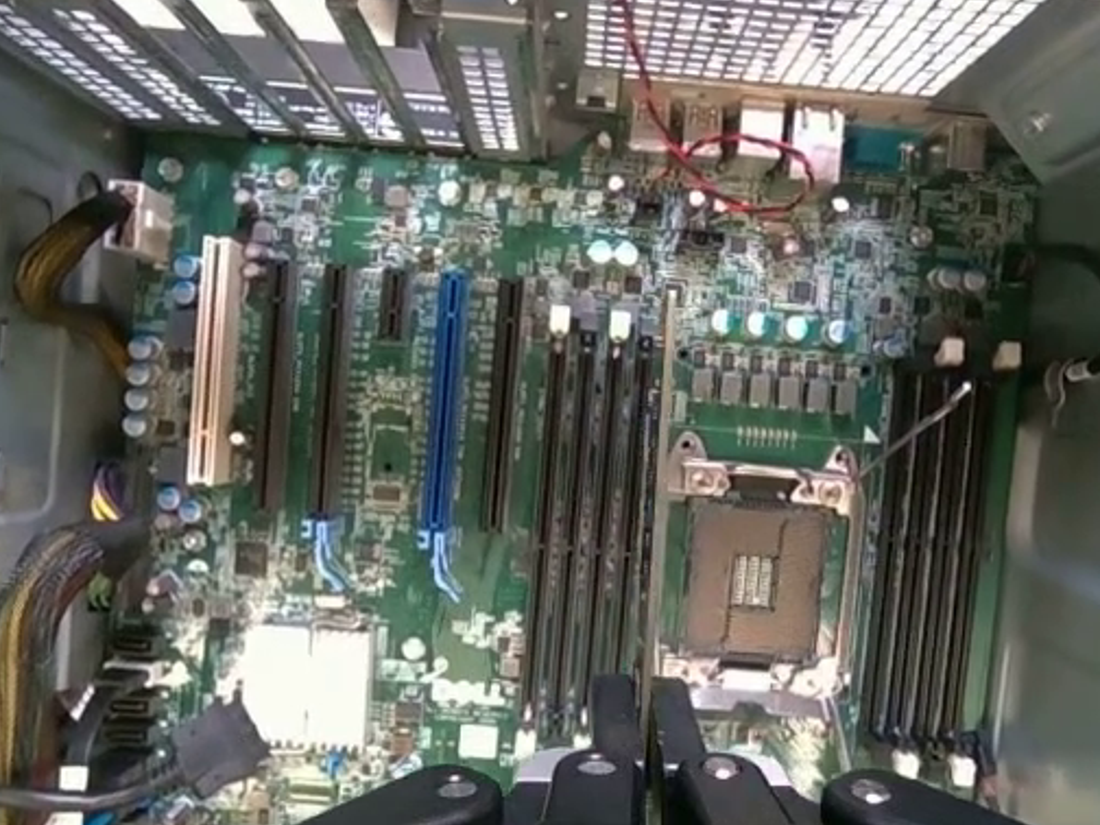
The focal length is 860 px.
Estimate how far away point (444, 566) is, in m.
0.306
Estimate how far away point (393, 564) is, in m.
0.309
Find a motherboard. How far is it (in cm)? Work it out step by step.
Pixel: (494, 435)
Opposite edges: (155, 509), (997, 499)
Span in pixels = sqrt((997 - 155)**2 + (509 - 499)**2) = 842 px
Real span ~ 30.2 cm
Distance from the camera = focal length * real span / span in pixels = 860 * 30.2 / 842 = 30.8 cm
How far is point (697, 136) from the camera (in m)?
0.289
